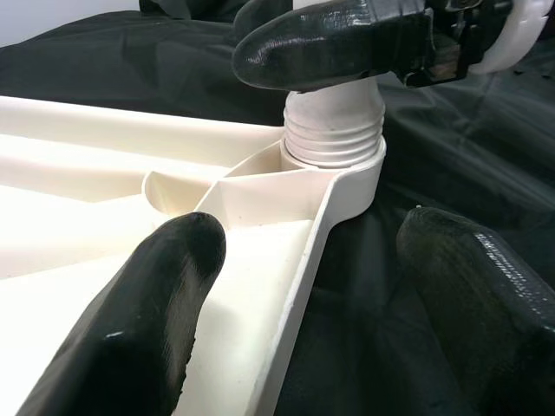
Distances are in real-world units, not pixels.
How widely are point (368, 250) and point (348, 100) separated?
8.0 cm

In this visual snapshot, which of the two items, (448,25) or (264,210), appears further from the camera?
(264,210)

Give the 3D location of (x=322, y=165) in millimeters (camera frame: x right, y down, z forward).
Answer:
(20, -21, 173)

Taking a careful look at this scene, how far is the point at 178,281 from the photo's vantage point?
2.68 inches

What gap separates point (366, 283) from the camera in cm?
17.3

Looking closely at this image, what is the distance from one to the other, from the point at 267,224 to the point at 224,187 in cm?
3.1

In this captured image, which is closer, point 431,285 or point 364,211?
point 431,285

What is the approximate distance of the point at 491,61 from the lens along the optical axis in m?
0.137

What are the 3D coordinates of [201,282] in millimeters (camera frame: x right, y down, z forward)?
(-19, 18, 86)

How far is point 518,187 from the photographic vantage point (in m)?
0.208

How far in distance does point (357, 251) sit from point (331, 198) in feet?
0.124

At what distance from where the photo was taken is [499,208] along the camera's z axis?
0.199 metres

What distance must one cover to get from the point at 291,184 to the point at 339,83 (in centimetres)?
5.5

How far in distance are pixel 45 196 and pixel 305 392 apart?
185 mm

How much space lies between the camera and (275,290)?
0.512 ft

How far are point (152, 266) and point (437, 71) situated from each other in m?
0.131

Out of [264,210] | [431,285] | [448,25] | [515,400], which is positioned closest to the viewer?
[515,400]

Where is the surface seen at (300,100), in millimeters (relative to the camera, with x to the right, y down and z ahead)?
(9, -50, 163)

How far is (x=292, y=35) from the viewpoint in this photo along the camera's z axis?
0.125 meters

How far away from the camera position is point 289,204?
0.182 meters

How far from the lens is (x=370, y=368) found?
14.0cm

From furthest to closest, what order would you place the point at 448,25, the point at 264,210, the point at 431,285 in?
the point at 264,210 > the point at 448,25 > the point at 431,285
